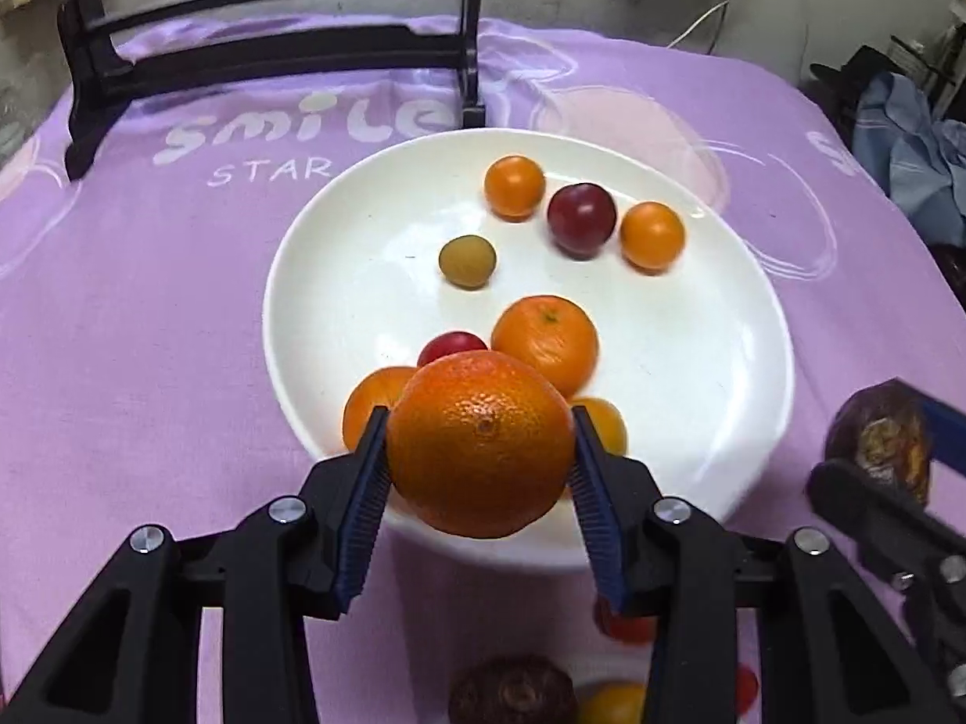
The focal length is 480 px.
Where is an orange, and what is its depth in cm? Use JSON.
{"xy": [478, 437], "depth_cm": 9.3}
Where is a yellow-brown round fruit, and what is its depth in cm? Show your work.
Pixel: (469, 261)
Edges: (442, 248), (492, 273)
Apparent span = √((492 − 442)² + (273 − 248)²) = 56 px
Actual span ≈ 2.8 cm
Depth = focal length × actual span ÷ apparent span = 480 × 2.8 ÷ 56 = 24.0 cm
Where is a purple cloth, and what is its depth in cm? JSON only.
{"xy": [78, 388], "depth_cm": 18.4}
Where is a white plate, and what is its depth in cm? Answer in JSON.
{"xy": [695, 360], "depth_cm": 23.0}
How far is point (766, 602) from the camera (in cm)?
6.0
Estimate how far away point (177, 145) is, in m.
0.310
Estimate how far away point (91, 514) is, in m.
0.149
